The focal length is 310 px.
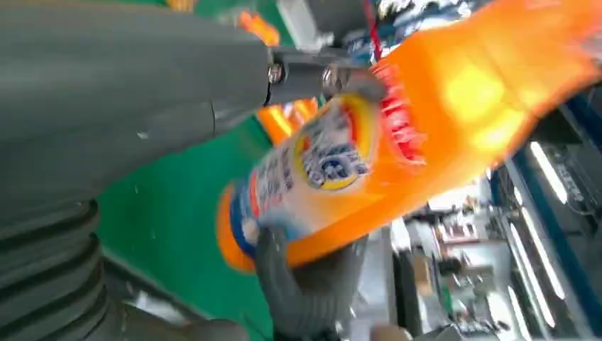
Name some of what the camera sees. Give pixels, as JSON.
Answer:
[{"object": "bottle", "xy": [426, 121]}]

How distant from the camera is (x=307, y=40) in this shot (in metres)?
1.046
